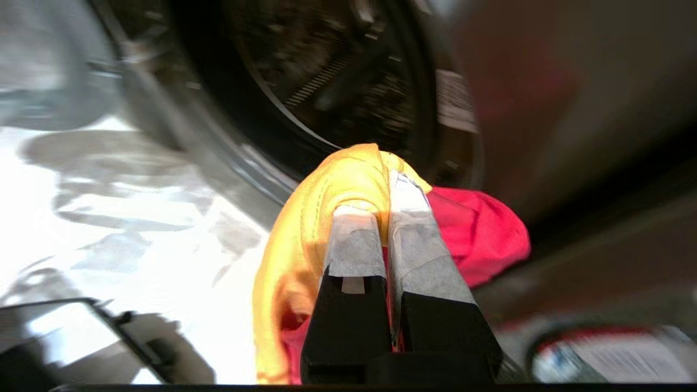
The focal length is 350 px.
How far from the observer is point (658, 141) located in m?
0.23

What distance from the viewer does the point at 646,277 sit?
0.862 ft

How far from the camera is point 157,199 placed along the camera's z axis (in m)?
0.99

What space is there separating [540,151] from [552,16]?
0.351ft

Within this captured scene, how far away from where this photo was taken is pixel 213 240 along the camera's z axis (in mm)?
958

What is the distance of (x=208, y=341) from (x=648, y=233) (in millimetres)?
873

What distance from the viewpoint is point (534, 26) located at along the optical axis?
201 mm

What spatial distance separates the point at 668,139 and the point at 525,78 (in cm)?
10.3

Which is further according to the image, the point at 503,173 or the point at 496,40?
the point at 503,173

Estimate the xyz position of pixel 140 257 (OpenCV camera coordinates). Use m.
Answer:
(-0.542, 0.161, 0.919)

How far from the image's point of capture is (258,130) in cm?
65.9

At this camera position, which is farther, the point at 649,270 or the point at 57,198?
the point at 57,198

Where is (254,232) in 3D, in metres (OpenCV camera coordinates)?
(-0.259, 0.100, 0.981)

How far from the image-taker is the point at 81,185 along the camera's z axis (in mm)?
986

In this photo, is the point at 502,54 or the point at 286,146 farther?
the point at 286,146

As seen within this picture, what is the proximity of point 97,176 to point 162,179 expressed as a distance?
179 millimetres

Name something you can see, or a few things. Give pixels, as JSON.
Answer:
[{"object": "clothes", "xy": [305, 217]}]

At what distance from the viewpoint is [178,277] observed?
2.971ft
